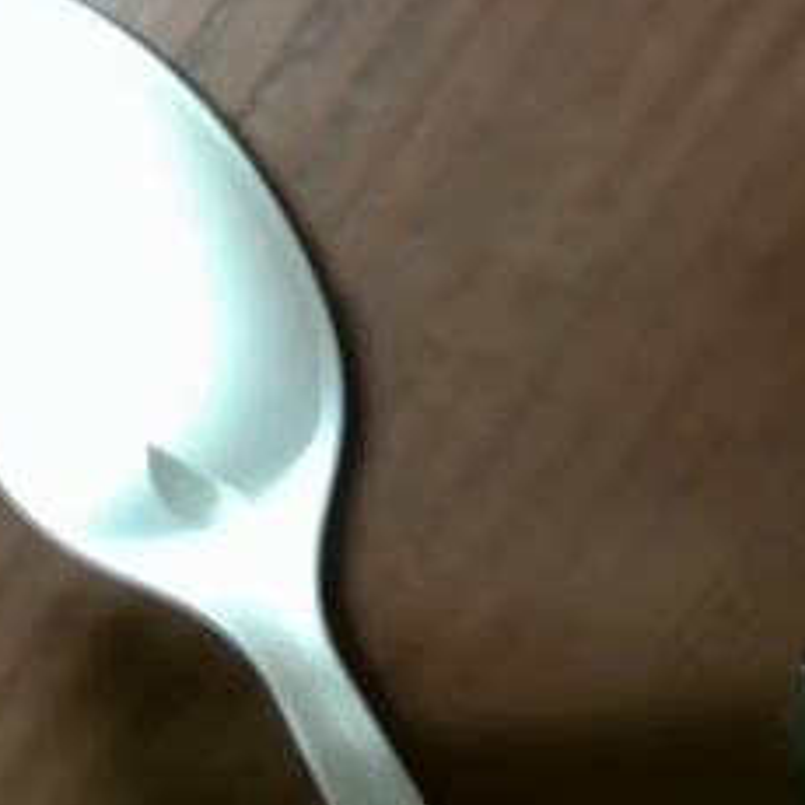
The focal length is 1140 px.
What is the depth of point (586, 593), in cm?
11.7
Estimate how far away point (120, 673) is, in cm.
12.1
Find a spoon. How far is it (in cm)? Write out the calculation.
Pixel: (113, 292)
Edges: (58, 538), (342, 411)
Size in the image = √((342 - 58)² + (538 - 411)²) = 311 px
Actual size ≈ 3.2 cm
Depth = focal length · actual size / size in the image = 1140 · 3.2 / 311 = 11.7 cm
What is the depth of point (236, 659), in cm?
12.0
